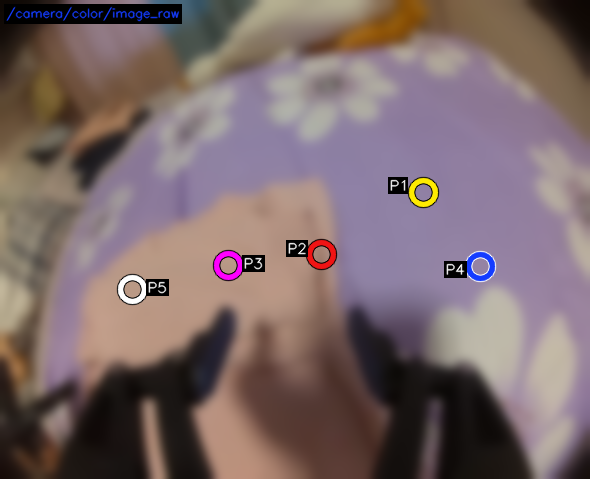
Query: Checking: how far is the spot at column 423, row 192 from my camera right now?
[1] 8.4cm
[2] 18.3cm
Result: [2]
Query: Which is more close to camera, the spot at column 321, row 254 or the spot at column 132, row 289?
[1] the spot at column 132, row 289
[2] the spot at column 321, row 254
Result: [2]
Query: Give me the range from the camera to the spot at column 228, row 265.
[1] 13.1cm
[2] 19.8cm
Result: [2]
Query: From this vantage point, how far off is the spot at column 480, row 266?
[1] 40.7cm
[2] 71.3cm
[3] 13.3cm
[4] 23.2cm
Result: [3]
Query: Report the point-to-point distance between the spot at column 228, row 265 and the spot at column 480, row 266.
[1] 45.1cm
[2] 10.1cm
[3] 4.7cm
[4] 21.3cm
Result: [4]
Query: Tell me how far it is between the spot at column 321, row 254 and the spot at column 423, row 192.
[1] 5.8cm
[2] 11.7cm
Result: [2]
